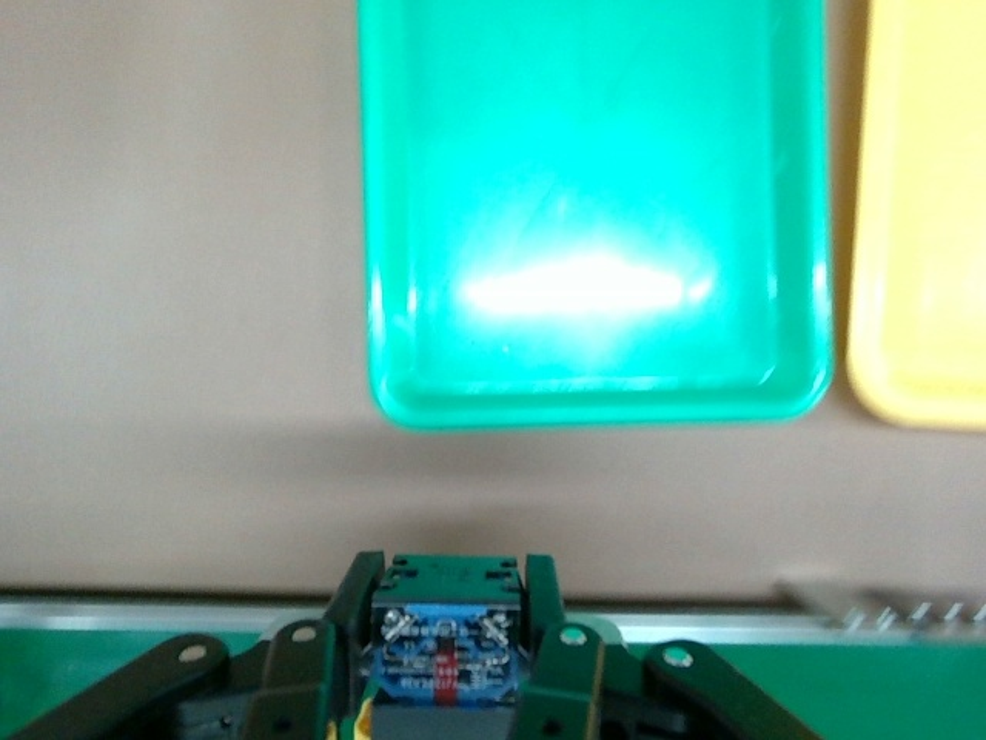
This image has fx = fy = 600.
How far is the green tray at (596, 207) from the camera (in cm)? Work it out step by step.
Real span ≈ 24.8 cm
Edge pixels: (365, 215), (826, 203)
Span in the image = sqrt((826 - 365)^2 + (215 - 203)^2) = 461 px
Depth = focal length * real span / span in the image = 600 * 24.8 / 461 = 32.3 cm
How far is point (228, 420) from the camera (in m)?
0.359
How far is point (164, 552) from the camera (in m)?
0.362
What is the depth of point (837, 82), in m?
0.337
